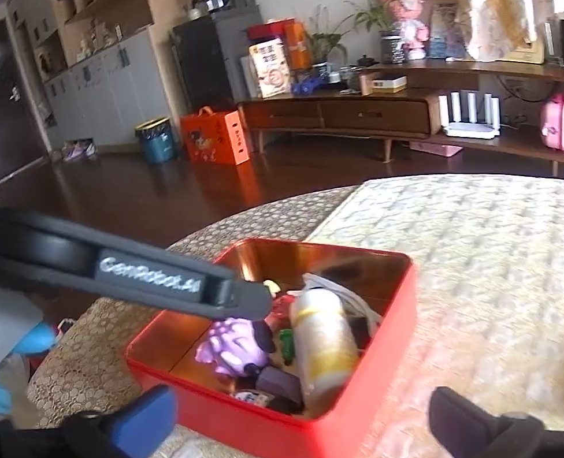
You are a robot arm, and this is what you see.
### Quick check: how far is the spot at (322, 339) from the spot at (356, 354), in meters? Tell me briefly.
Looks like 0.026 meters.

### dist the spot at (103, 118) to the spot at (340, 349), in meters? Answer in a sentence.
I get 3.942 meters.

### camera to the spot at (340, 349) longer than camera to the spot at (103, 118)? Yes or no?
no

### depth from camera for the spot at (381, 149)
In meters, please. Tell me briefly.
2.167 meters.

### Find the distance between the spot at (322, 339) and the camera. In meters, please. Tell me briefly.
Roughly 0.290 meters.

